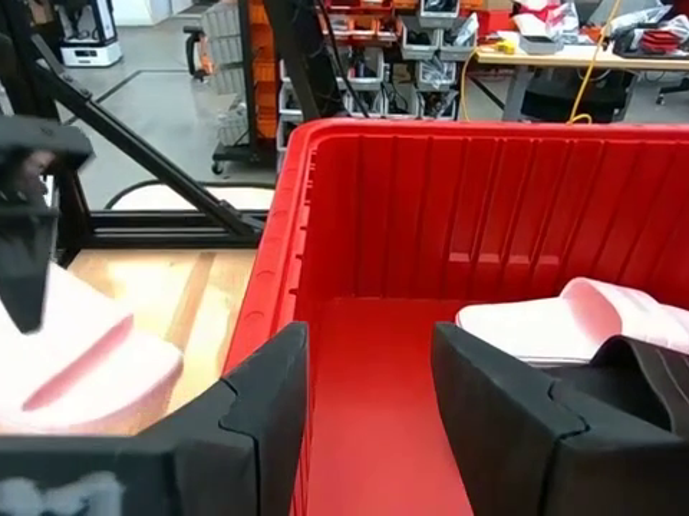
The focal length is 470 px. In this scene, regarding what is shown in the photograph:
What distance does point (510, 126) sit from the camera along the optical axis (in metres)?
0.413

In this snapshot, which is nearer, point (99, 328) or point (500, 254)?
point (99, 328)

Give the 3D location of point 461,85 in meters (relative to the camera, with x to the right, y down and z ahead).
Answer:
(0.495, -0.735, 1.997)

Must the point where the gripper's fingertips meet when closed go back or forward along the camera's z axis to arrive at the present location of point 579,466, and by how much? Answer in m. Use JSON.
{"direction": "back", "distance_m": 0.055}

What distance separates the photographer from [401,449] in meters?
0.372

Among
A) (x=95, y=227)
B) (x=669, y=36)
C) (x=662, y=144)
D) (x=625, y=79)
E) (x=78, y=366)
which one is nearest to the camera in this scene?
(x=78, y=366)

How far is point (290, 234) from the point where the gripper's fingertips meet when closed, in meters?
0.170

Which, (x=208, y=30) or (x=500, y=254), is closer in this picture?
(x=500, y=254)

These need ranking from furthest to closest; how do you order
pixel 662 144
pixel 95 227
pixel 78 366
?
1. pixel 95 227
2. pixel 662 144
3. pixel 78 366

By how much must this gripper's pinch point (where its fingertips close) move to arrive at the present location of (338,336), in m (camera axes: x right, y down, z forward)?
(-0.013, 0.060, 0.360)

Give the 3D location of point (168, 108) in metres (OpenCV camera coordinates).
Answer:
(-1.422, -1.211, 3.685)

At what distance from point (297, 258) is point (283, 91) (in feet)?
6.505

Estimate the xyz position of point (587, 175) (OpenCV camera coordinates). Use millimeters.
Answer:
(221, -75, 432)

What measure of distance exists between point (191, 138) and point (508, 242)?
10.108 ft

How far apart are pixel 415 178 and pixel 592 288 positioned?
0.661 ft

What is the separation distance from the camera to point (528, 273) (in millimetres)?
492

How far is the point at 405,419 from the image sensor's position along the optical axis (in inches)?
15.52

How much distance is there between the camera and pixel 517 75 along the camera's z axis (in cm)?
240.8

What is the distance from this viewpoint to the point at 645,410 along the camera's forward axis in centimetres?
36.6

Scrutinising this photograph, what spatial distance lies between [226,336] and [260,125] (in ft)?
7.313

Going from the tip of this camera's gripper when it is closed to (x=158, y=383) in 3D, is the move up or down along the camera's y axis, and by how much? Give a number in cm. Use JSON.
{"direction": "down", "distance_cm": 6.4}

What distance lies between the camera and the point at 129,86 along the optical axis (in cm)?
416.6

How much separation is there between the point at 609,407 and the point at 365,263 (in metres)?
0.416

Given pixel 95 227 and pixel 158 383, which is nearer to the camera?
pixel 158 383

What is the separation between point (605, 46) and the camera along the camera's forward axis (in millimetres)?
2047

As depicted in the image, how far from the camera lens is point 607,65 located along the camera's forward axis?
195.1 centimetres

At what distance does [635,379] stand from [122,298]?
0.514 meters
